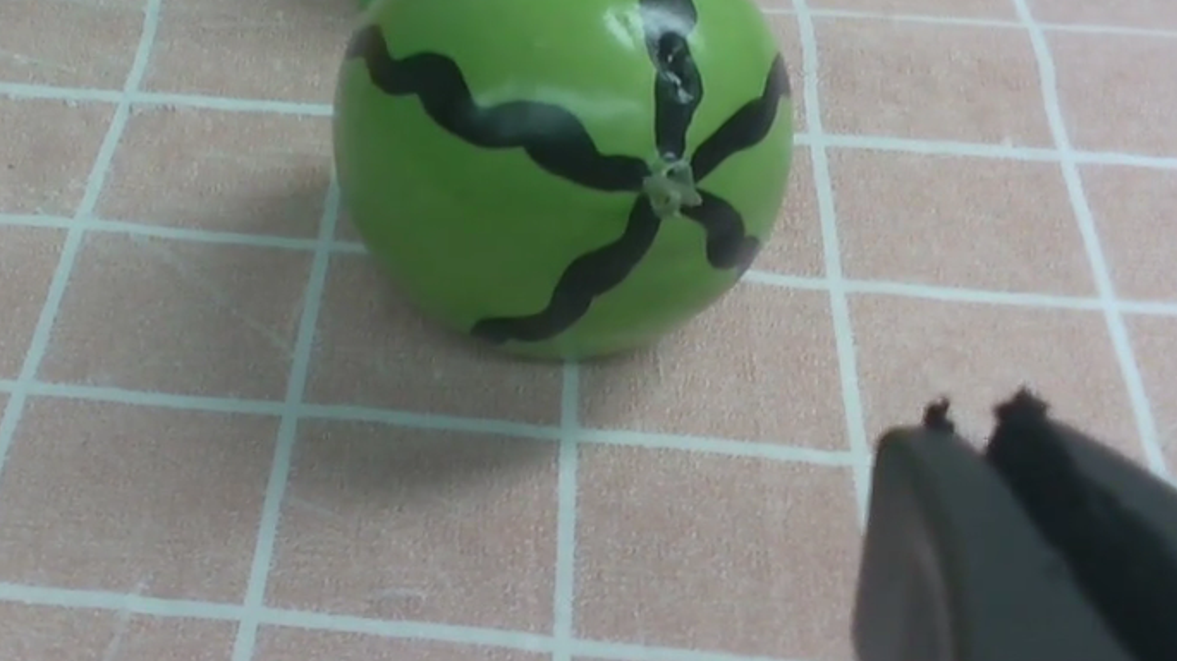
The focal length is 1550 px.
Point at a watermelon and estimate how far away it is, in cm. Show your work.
Position in the image: (567, 83)
Edge pixels: (334, 132), (791, 132)
Span in pixels = 791 - 334 = 457 px
Physical span ≈ 7.5 cm
Distance from the camera = focal length × physical span / span in pixels = 1550 × 7.5 / 457 = 25.4 cm
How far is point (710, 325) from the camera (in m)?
0.289
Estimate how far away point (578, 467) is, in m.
0.266
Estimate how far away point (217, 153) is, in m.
0.325
